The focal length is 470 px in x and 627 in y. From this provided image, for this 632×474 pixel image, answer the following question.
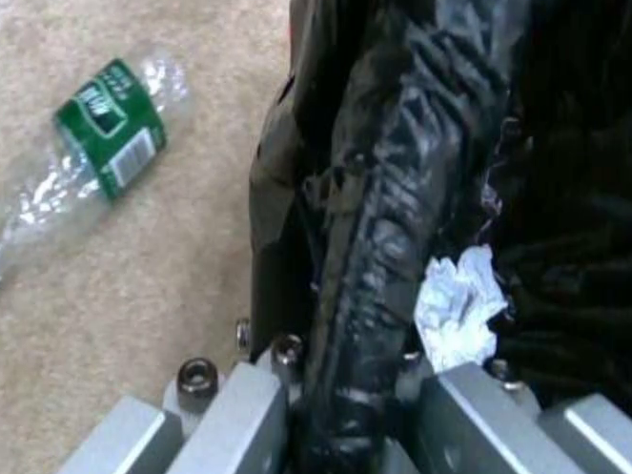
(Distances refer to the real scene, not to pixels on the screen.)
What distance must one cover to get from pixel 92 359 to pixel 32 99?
0.161 m

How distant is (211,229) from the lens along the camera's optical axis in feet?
1.136

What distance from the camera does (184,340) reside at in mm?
319

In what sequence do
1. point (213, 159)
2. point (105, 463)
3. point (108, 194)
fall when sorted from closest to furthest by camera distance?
point (105, 463), point (108, 194), point (213, 159)

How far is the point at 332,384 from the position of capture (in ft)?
0.297

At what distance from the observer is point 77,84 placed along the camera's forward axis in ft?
1.152

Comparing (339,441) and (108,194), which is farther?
(108,194)

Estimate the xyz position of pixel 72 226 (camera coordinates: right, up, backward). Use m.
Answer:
(-0.167, 0.005, -0.304)

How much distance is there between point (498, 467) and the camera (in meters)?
0.085

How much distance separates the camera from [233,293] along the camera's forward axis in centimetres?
33.9

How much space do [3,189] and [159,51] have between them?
0.407ft

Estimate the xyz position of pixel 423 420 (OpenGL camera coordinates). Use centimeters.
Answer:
(2.3, -3.0, -10.5)

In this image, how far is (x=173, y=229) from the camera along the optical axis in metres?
0.338

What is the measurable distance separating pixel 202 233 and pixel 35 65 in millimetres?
168

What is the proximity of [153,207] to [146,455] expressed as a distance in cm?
27.6

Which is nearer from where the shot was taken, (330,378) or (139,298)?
(330,378)

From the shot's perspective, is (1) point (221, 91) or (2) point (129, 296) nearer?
(2) point (129, 296)

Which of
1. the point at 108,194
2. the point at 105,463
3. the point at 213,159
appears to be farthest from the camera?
the point at 213,159

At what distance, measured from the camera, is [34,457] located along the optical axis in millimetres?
275

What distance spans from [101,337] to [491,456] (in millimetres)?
282

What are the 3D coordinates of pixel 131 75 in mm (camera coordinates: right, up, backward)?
(-126, 82, -303)

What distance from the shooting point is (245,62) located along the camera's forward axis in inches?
15.54

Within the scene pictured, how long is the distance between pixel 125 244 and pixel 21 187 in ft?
0.243
